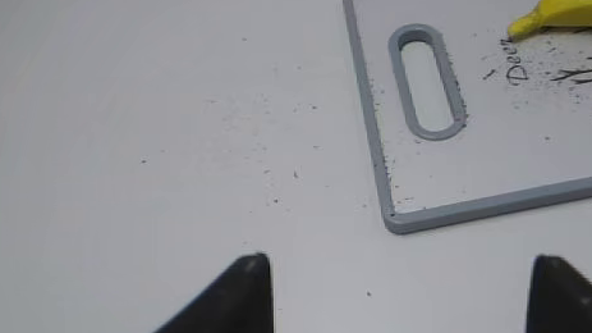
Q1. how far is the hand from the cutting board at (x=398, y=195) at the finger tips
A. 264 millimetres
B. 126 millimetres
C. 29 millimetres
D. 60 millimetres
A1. A

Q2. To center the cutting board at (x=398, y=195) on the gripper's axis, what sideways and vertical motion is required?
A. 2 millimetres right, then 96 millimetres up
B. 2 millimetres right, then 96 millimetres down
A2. B

